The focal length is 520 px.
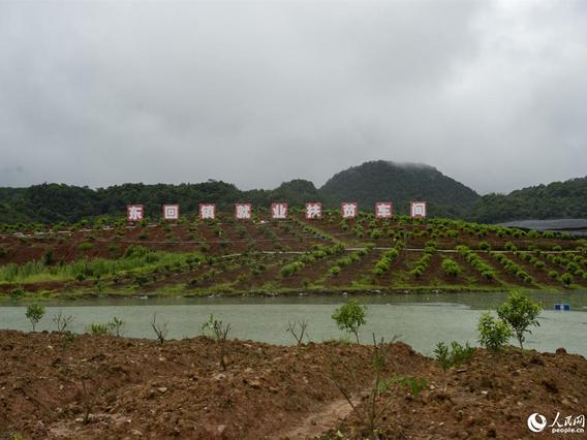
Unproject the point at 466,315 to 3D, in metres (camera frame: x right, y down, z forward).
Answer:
(9.09, 5.03, 27.08)

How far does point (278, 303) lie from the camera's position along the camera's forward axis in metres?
35.8

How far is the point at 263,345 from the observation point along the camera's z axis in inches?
610

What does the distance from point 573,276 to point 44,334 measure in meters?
41.4

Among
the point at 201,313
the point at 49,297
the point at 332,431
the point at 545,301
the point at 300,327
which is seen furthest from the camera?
the point at 49,297

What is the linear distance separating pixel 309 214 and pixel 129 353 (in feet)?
168

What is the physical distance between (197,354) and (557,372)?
28.5 feet

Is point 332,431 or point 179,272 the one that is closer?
point 332,431

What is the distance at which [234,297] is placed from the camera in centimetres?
3966

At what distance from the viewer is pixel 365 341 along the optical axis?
19.8m

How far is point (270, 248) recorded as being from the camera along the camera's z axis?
2148 inches

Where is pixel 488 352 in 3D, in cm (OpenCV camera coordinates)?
(514, 351, 1360)

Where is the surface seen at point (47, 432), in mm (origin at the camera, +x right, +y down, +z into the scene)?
(-3989, 3438, 8399)

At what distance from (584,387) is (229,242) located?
48.5m

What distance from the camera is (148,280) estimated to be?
4545cm

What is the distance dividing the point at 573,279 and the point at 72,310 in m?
38.8

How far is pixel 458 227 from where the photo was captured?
58.4 meters

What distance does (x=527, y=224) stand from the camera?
7330 centimetres

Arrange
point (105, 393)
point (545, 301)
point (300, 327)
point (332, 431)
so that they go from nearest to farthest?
point (332, 431) → point (105, 393) → point (300, 327) → point (545, 301)

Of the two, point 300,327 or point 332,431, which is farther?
point 300,327

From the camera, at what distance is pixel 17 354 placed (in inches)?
533

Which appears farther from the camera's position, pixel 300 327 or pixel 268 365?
pixel 300 327

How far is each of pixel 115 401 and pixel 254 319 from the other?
16.4 metres
